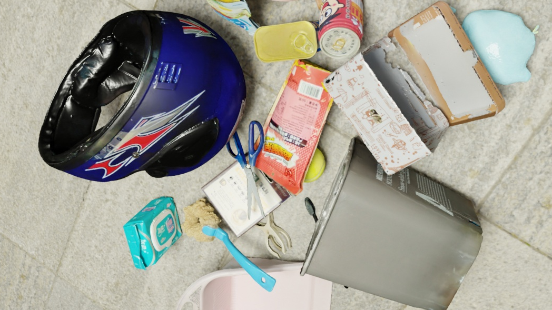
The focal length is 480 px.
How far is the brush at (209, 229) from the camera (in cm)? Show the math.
Edge pixels: (193, 203), (269, 291)
True size parallel to the image plane ≈ 21.3 cm
Size in the image = √((269 - 193)² + (291 - 203)²) = 116 px
Depth = focal length × true size / size in the image = 480 × 21.3 / 116 = 88.1 cm
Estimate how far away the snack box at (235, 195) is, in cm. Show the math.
Edge pixels: (231, 231), (284, 188)
True size parallel to the image plane ≈ 12.3 cm
Size in the image = √((284 - 231)² + (231 - 188)²) = 68 px
Depth = focal length × true size / size in the image = 480 × 12.3 / 68 = 86.8 cm
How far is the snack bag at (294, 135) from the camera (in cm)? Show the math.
Edge pixels: (315, 65), (275, 181)
True size parallel to the image plane ≈ 20.2 cm
Size in the image = √((315 - 275)² + (181 - 65)²) = 123 px
Depth = focal length × true size / size in the image = 480 × 20.2 / 123 = 78.8 cm
